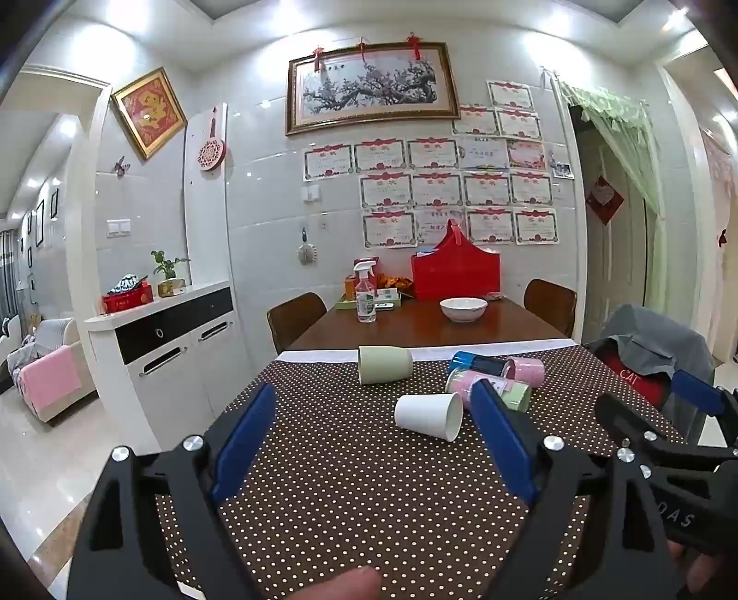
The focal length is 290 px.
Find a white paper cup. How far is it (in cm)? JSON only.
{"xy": [437, 415], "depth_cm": 36.5}
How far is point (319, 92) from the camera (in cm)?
127.3
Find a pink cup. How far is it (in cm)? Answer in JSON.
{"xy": [524, 369], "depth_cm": 45.7}
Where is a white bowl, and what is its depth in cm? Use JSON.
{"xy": [460, 309], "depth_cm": 90.1}
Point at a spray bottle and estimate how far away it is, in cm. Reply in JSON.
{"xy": [365, 290], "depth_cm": 102.4}
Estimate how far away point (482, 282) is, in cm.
126.0
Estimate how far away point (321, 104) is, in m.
1.295
